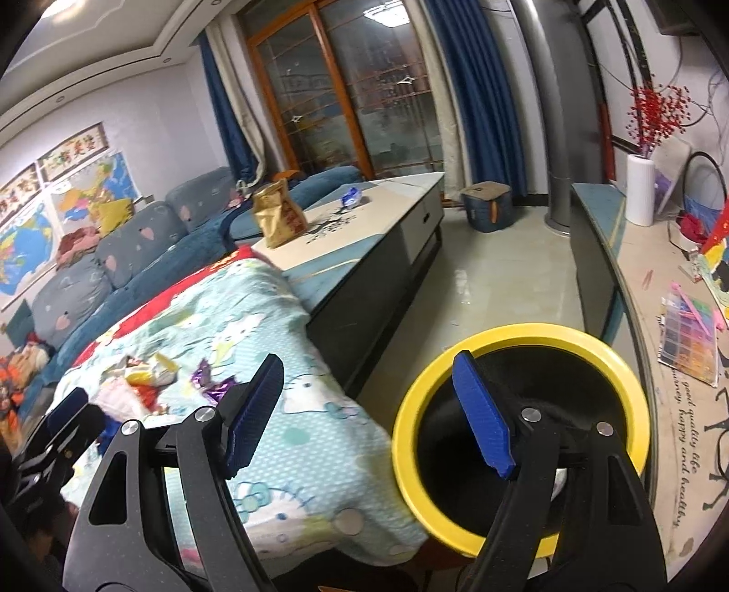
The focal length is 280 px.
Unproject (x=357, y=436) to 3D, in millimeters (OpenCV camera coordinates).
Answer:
(-6, 130, 224)

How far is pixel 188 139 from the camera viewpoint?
2.565m

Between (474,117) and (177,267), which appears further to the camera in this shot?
(177,267)

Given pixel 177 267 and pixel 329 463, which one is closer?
pixel 329 463

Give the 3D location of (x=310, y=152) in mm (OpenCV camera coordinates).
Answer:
(-559, -1410, 2600)

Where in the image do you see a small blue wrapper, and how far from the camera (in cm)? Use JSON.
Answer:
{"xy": [351, 196], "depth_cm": 123.6}

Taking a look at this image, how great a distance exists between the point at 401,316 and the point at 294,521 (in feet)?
3.398

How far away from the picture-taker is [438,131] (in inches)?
77.08

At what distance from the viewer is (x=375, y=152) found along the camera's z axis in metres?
2.333

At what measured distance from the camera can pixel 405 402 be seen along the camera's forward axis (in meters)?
0.279

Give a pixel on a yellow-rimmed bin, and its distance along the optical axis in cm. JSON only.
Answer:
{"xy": [529, 334], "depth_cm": 29.5}

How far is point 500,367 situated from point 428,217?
1.129 metres

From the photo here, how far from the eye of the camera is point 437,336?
1.039m

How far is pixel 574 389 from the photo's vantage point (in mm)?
267

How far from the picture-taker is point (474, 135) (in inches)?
61.46

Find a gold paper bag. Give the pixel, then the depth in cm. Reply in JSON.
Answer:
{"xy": [278, 214], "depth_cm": 105.5}

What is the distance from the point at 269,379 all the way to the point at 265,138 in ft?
9.791

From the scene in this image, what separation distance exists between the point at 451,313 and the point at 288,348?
2.989 feet

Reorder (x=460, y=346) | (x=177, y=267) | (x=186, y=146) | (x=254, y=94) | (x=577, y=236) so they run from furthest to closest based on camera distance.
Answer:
(x=186, y=146), (x=254, y=94), (x=177, y=267), (x=577, y=236), (x=460, y=346)

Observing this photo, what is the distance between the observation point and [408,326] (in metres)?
1.135

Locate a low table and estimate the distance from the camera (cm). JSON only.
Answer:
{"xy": [387, 214], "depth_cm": 105.8}
